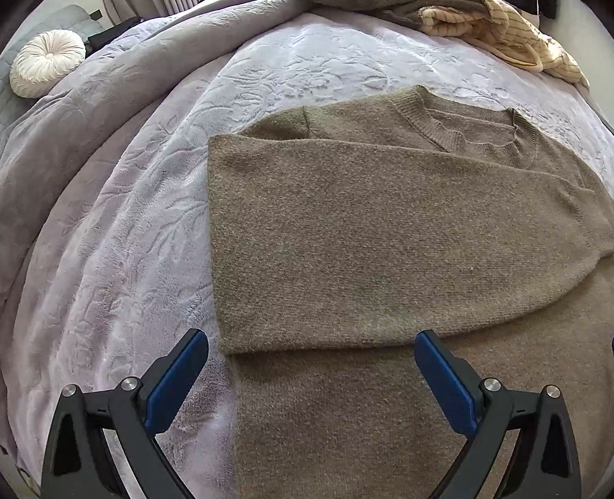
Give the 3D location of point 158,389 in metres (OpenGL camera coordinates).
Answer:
(-0.050, -0.046, -0.063)

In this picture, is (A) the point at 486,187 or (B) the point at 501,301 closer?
(B) the point at 501,301

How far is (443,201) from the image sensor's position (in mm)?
163

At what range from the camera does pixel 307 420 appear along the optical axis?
0.117 metres

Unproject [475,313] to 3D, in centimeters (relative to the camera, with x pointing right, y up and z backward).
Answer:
(10.7, -3.9, -13.0)

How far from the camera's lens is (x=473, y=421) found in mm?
51

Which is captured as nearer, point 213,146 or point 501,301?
point 501,301

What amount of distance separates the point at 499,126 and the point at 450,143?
8.7 centimetres

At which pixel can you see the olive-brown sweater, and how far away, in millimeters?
(389, 234), 153 millimeters

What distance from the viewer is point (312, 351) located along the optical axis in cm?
13.1

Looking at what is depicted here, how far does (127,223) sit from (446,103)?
330mm

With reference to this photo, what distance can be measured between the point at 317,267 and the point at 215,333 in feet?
0.255

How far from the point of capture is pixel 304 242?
152mm

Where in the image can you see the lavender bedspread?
(118,246)

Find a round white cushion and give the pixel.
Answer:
(47, 62)

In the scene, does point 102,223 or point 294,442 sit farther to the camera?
point 102,223

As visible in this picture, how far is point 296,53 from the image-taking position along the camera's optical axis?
25.5cm

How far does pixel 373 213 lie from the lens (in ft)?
0.518

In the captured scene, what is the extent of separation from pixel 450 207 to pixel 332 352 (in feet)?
0.429

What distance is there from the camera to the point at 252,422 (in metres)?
0.118
